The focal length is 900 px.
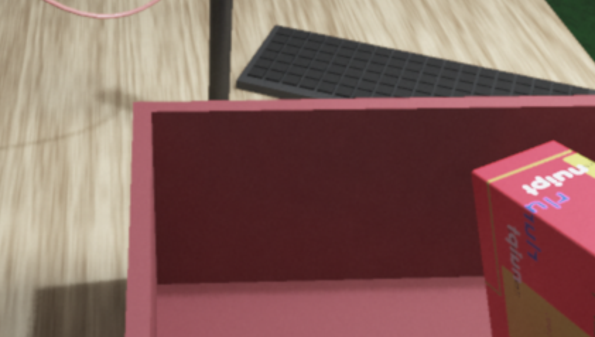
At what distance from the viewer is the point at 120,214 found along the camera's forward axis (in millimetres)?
787

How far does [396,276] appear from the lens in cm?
74.5

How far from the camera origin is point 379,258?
0.729 metres

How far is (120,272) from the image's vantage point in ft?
2.394

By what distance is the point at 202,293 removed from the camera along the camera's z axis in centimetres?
71.4

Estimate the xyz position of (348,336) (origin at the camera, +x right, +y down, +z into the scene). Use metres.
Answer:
(0.039, 0.128, 0.691)

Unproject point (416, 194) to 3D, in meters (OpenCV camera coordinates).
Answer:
(0.089, 0.020, 0.693)

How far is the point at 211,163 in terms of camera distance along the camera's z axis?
65.1cm

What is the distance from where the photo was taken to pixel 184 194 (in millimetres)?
665

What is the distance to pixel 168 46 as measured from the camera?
1023mm

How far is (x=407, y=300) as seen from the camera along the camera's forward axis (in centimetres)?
72.7
